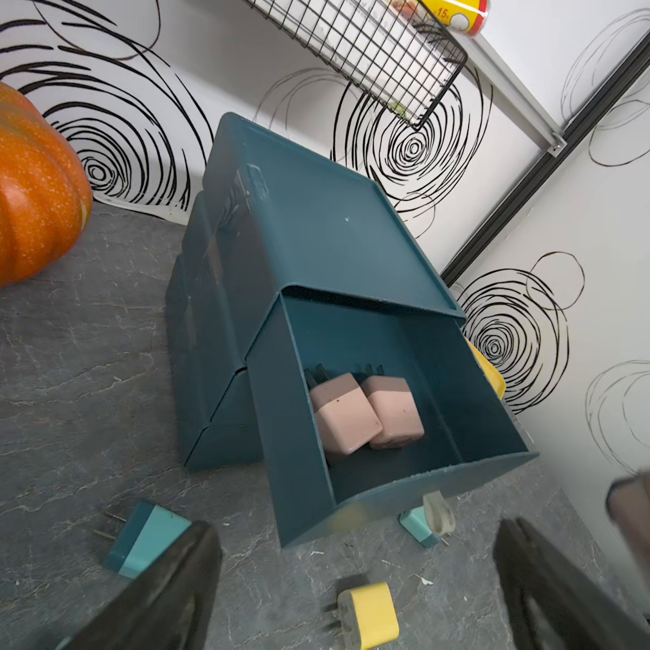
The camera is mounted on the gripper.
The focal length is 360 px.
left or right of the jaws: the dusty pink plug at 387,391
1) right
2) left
1) right
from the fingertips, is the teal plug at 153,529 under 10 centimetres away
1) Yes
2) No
2) No
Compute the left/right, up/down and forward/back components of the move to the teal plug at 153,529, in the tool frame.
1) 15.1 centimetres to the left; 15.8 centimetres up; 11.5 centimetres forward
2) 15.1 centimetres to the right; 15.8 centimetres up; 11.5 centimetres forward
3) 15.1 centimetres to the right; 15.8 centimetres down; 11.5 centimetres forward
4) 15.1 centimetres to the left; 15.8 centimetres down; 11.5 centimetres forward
4) 15.1 centimetres to the left; 15.8 centimetres down; 11.5 centimetres forward
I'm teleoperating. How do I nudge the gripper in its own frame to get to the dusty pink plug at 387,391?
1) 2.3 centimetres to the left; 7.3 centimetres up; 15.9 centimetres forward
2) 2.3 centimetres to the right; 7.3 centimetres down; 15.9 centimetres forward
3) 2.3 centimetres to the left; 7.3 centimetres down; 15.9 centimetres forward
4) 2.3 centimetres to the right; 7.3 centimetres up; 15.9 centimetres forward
2) 2.3 centimetres to the right; 7.3 centimetres down; 15.9 centimetres forward
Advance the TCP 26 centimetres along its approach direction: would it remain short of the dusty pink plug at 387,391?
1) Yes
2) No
2) No
